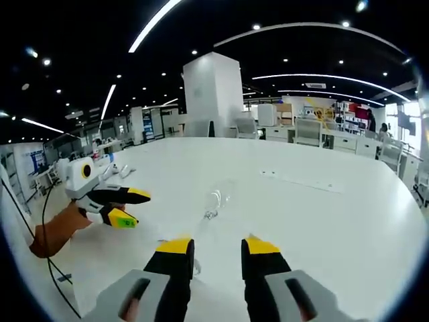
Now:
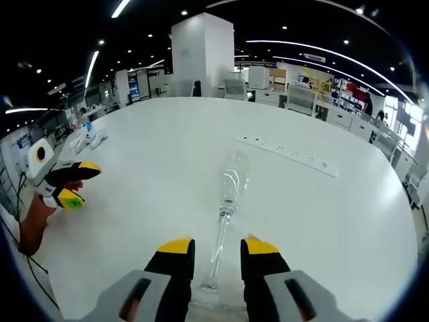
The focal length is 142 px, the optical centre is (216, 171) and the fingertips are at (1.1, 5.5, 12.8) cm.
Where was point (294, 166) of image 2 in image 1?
[302, 190]
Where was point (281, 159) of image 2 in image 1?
[289, 185]
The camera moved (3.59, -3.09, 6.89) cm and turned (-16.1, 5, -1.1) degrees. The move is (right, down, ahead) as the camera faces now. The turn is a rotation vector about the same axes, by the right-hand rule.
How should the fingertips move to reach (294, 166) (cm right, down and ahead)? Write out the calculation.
Same point in image 1: (302, 190)
Lens distortion: too large to triangulate
Depth ≈ 28.8 cm
Right of the camera ≈ 17.9 cm
Down from the camera ≈ -1.2 cm
From the fingertips = (right, down, depth) - fingertips = (17.9, -1.2, 28.8) - (1.1, 5.5, 12.8) = (16.8, -6.7, 16.0) cm
Between the fingers? no
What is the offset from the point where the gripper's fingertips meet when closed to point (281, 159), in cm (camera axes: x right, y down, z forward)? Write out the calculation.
Same point in image 1: (289, 185)
Lens distortion: too large to triangulate
Depth ≈ 30.9 cm
Right of the camera ≈ 15.3 cm
Down from the camera ≈ -2.6 cm
From the fingertips = (right, down, depth) - fingertips = (15.3, -2.6, 30.9) - (1.1, 5.5, 12.8) = (14.2, -8.1, 18.1) cm
Between the fingers? no
